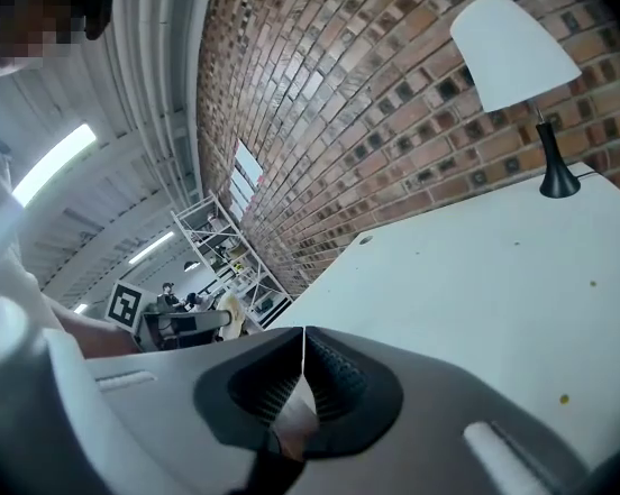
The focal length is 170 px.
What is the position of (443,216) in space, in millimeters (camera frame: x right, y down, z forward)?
(380, -88, 411)

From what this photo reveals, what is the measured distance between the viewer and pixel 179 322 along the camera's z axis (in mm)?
193

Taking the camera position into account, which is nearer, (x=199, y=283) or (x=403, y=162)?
(x=403, y=162)

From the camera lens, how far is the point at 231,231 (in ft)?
7.379

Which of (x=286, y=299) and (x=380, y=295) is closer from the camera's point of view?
(x=380, y=295)

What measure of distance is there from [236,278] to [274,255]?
866mm

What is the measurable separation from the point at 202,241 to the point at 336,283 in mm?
2085

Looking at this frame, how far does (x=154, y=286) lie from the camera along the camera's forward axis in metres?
3.120

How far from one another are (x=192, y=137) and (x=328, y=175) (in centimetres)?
196.6

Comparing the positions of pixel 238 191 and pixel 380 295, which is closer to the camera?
pixel 380 295

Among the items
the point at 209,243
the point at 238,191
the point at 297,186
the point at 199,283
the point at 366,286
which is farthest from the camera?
the point at 199,283

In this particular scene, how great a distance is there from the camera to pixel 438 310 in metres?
0.209

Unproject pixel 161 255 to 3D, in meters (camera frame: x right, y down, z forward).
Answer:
(-3.590, 0.203, 3.285)

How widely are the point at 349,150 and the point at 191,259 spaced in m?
4.415

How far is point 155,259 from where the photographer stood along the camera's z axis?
3.205 metres

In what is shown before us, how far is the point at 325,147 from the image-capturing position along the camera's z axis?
24.44 inches

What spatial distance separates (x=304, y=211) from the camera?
97.0 cm

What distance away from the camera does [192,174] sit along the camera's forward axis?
267.8 centimetres

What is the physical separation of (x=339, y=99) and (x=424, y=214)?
47.7 centimetres

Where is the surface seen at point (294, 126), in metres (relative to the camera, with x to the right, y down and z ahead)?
(-0.063, -0.529, 0.642)

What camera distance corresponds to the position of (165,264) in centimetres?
333.9

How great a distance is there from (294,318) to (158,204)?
3564 mm

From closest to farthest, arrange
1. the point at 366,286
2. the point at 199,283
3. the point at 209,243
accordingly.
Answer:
the point at 366,286 < the point at 209,243 < the point at 199,283
